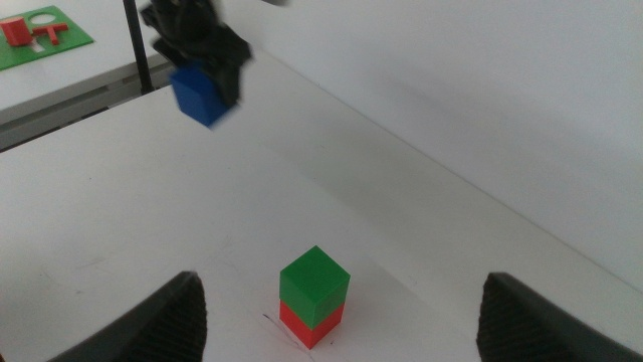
In end-effector terms, how much left/right and up/down until the tool tip points at the blue cube at 204,93 in m? No need to be exact.
left: 0.12 meters, up: 0.00 meters

For the TCP to reach the red cube at 312,324, what translation is needed in the TCP frame in m? No need to be exact.
left: 0.01 meters, down: 0.21 meters, forward: 0.27 meters

What's the approach-axis offset to the blue cube at 204,93 from the fingertips in m? No need to be exact.
about 0.33 meters

left shift needed to align gripper with the green cube at 313,285? Reply YES or NO.
YES

